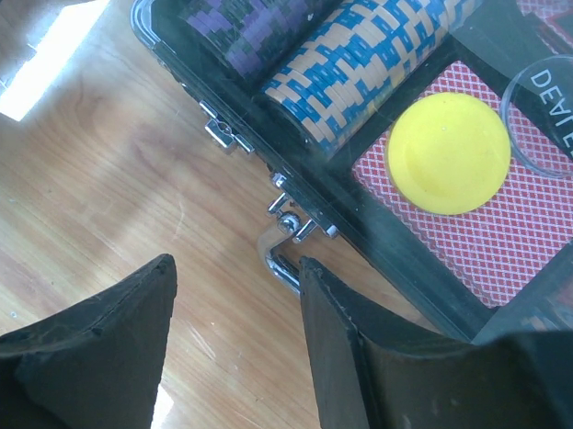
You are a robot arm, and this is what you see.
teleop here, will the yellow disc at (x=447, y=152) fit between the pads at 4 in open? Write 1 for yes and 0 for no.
1
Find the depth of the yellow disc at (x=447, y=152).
The depth is 0.158 m.
